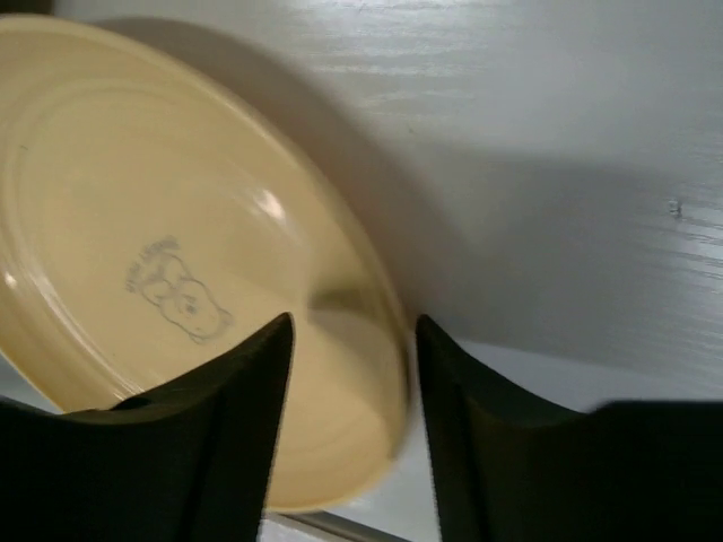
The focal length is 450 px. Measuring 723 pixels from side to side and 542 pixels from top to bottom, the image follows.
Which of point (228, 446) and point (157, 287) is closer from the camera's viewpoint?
point (228, 446)

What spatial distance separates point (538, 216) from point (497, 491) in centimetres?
8.0

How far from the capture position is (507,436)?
0.164 ft

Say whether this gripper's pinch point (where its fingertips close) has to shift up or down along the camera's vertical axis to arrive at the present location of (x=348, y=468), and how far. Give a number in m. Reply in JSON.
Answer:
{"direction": "down", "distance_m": 0.065}

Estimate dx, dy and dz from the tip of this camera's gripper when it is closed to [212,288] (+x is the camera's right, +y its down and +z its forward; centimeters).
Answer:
(-5.3, -1.1, 1.6)

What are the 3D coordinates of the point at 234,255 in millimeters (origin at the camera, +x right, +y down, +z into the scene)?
(-48, -4, 155)

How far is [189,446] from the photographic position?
6.6 centimetres

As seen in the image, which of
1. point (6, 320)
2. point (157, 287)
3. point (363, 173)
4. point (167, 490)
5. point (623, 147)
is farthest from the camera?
point (6, 320)

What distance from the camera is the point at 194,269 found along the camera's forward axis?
0.164m

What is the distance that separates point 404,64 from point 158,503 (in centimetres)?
10.4

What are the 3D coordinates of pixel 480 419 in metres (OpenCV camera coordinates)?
(0.017, 0.023, 0.067)

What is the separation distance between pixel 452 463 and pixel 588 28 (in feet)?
0.310

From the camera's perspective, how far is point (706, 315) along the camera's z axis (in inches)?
4.62

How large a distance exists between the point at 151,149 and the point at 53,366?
12.9 centimetres

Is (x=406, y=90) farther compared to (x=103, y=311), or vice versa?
(x=103, y=311)

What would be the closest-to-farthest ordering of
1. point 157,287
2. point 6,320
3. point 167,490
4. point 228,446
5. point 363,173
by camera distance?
point 167,490 < point 228,446 < point 363,173 < point 157,287 < point 6,320

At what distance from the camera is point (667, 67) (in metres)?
0.093

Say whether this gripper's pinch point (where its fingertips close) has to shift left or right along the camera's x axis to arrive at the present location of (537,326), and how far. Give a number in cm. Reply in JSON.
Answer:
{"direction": "right", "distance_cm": 5.7}

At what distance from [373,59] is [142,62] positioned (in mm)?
65

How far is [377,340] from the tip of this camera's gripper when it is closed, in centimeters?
1.1

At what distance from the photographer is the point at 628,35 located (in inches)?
3.65

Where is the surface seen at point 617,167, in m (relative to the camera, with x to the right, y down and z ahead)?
(0.059, -0.024, 0.106)

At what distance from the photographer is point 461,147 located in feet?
0.381

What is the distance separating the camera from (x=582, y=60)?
0.098 m

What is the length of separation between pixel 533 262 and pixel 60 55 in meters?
0.150

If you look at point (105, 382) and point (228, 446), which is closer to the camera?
point (228, 446)

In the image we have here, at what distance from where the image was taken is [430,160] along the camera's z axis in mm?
120
